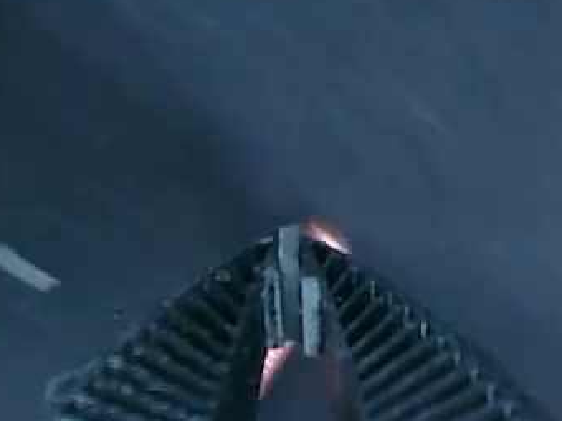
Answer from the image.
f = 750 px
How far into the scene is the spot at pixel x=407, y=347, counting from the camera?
10.1 centimetres
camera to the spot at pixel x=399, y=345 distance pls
10.0 centimetres
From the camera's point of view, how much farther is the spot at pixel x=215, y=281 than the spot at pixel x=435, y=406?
2.5 centimetres
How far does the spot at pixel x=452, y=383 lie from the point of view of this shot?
9.2 centimetres
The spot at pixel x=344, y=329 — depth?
10.8 centimetres
